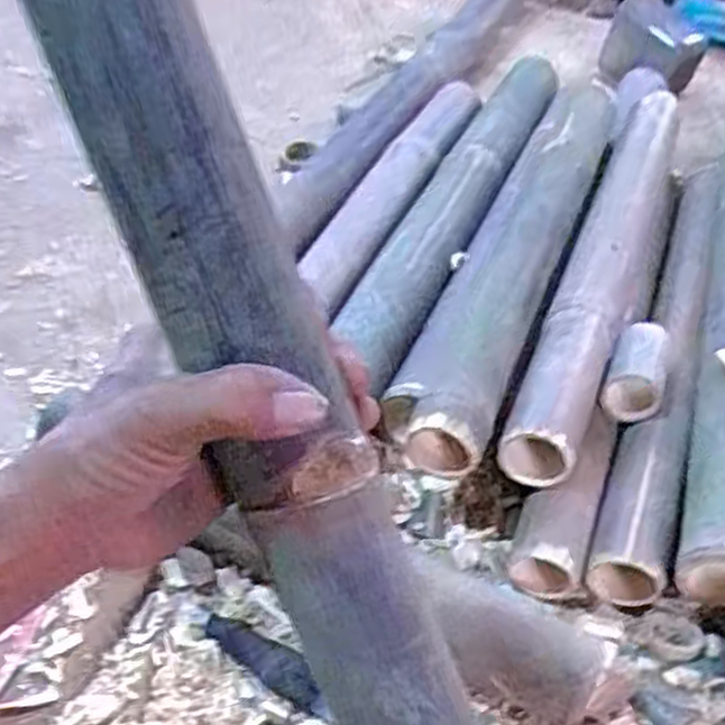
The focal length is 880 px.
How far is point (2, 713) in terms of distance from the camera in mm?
624

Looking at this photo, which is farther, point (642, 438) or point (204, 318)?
point (642, 438)

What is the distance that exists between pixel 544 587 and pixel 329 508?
436mm

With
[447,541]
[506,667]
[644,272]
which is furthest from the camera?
[644,272]

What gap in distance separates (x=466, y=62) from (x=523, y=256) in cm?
59.3

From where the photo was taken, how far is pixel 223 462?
336 mm

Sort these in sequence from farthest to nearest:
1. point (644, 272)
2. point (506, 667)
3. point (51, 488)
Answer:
point (644, 272) → point (506, 667) → point (51, 488)

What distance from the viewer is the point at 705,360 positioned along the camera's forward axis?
2.721ft

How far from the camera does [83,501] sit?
13.04 inches

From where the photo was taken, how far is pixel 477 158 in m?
1.129

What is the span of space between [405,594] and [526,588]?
0.403 meters

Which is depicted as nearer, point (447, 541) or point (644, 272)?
point (447, 541)

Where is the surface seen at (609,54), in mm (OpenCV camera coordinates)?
(372, -449, 1417)

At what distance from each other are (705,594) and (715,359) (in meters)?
0.229

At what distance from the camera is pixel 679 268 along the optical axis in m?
1.007

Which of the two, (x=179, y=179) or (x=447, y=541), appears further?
(x=447, y=541)

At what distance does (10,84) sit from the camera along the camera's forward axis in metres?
1.253

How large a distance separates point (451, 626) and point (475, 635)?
19 mm

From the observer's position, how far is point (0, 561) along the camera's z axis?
33.1cm

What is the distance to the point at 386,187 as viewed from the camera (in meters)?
1.076

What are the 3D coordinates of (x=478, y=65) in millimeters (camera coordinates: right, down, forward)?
(174, -431, 1411)

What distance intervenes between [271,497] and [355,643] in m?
0.070

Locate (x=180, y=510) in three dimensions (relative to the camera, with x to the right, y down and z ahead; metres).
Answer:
(-0.074, 0.061, 0.353)
